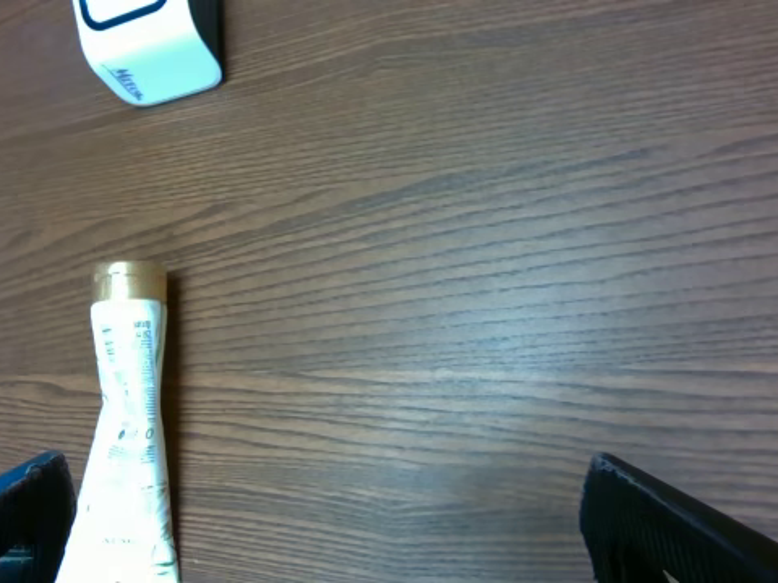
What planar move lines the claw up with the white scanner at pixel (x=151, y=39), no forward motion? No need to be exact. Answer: 12 cm to the left, then 8 cm up
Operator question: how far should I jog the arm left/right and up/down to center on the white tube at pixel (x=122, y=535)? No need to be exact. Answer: 12 cm to the left, then 19 cm down
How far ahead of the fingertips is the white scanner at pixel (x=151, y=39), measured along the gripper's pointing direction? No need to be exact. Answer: 32 cm
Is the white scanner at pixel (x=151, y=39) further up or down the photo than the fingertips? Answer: up
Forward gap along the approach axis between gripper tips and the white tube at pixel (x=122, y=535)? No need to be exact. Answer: 15 cm
